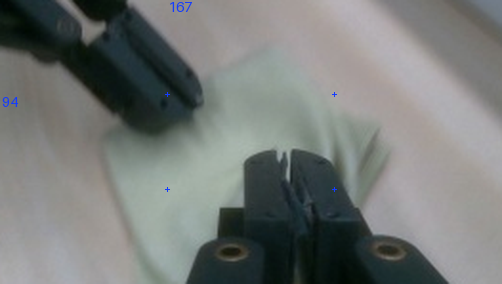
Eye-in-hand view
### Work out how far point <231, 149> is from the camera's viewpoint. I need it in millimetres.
166

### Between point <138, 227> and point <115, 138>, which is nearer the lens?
point <138, 227>

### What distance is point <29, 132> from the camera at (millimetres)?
180

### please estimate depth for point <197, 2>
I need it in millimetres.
218

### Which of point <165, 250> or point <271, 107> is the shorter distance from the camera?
point <165, 250>

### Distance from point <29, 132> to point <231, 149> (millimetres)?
90

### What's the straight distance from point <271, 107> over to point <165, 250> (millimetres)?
73

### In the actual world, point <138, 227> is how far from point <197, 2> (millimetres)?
124

